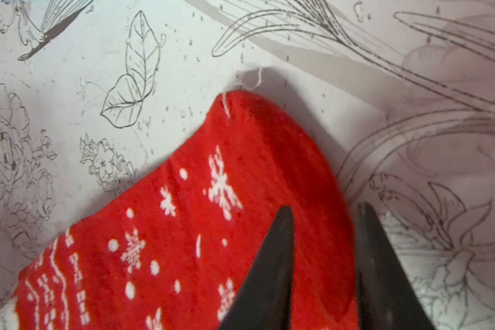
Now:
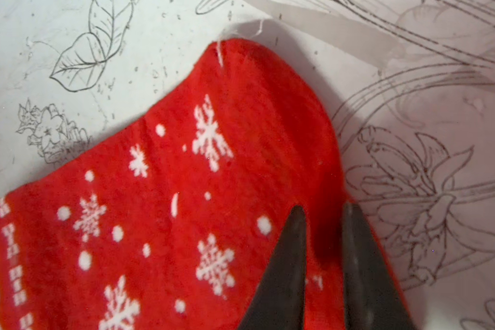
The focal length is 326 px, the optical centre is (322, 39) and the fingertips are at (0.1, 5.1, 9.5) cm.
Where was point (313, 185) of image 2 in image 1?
[323, 236]
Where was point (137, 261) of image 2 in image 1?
[170, 296]
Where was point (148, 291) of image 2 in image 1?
[179, 326]
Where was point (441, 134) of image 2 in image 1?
[456, 185]
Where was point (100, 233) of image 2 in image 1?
[141, 266]
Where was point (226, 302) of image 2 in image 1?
out of view
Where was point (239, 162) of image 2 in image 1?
[248, 214]
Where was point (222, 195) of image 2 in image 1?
[236, 243]
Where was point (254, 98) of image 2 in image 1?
[257, 152]
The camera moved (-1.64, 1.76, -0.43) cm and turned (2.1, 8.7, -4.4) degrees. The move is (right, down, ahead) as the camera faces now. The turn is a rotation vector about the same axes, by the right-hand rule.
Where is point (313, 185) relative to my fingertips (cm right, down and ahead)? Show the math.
Same point in image 1: (323, 236)
Lens distortion: small
Corrected for the turn = (323, 236) rotated by (-2.1, -8.7, 4.4) degrees = (256, 253)
Shift in y = 253 − 185 = 68 px
Pixels from centre = 253 − 39 = 214 px
Depth = (focal length × move down − pixels from centre × move ahead) ÷ shift = (326 × 1.76 − 214 × (-0.43)) ÷ 68 = (573.76 − (-92.02)) ÷ 68 = 665.78 ÷ 68 = 9.8 cm
Right of the camera ≈ -0.3 cm
Down from the camera ≈ 4.1 cm
Offset = (right, down, depth) − fingertips = (-0.3, 4.1, 9.8) − (0.1, 5.1, 9.5) = (-0.4, -1.0, 0.3) cm
Is that point where the fingertips would close? maybe
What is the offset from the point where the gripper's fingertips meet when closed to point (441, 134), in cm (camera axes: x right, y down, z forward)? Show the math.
Same point in image 1: (456, 185)
Lens distortion: small
Corrected for the turn = (456, 185) rotated by (-2.1, -8.7, 4.4) degrees = (391, 200)
Shift in y = 200 − 134 = 66 px
Pixels from centre = 200 − 39 = 161 px
Depth = (focal length × move down − pixels from centre × move ahead) ÷ shift = (326 × 1.76 − 161 × (-0.43)) ÷ 66 = (573.76 − (-69.23)) ÷ 66 = 642.99 ÷ 66 = 9.7 cm
Right of the camera ≈ 3.6 cm
Down from the camera ≈ 2.6 cm
Offset = (right, down, depth) − fingertips = (3.6, 2.6, 9.7) − (0.1, 5.1, 9.5) = (3.5, -2.5, 0.2) cm
Is that point where the fingertips would close? no
